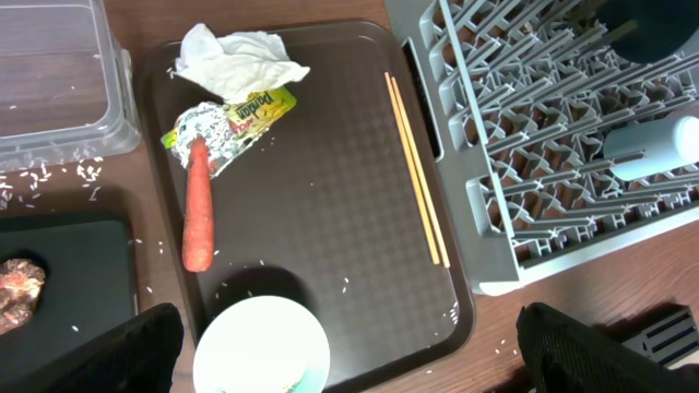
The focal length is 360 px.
In a left-right flipped copy of this image, is the gripper to the left or right of the white tissue?
Left.
To protect a centred gripper from the white tissue, on which side should a bumper pad go, left or right?
Left.
